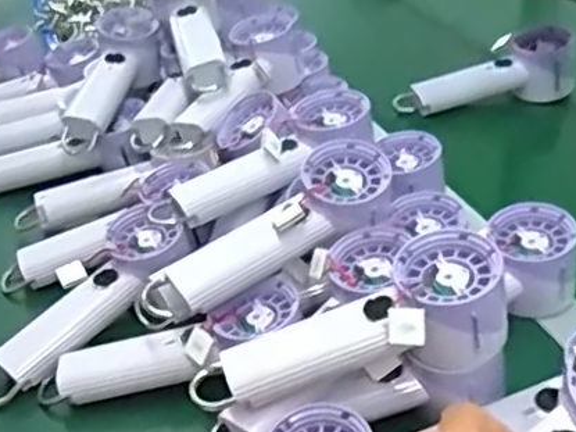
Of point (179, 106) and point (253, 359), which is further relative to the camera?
point (179, 106)

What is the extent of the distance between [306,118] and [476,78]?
292mm

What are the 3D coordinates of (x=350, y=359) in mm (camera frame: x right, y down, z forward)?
(37, 84, 470)

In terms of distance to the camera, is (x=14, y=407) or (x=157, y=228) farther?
(x=157, y=228)

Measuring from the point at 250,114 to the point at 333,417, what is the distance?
12.99 inches

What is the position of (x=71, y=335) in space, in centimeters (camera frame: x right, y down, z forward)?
(-16.0, 8.8, 57.9)

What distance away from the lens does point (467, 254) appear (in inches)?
19.47

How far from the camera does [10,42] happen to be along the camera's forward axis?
96.4 centimetres

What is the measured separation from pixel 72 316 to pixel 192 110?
0.764 feet

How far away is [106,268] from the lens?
0.62 m

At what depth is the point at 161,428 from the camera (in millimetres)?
557

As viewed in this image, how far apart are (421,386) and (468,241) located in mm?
98

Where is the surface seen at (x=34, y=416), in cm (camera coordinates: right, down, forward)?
(-18.6, 14.6, 56.9)

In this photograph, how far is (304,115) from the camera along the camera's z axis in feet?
2.21

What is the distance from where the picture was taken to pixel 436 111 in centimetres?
90.4

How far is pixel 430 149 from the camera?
0.70 metres

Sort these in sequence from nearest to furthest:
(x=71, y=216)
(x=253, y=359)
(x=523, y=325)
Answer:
(x=253, y=359), (x=523, y=325), (x=71, y=216)

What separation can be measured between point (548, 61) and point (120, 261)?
1.724 ft

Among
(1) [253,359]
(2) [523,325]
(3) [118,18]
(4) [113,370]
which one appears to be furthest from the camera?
(3) [118,18]

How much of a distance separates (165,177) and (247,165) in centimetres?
9.1

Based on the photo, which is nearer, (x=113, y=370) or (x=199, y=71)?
(x=113, y=370)

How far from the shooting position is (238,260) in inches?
22.01

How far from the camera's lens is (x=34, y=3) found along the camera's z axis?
114.2 cm
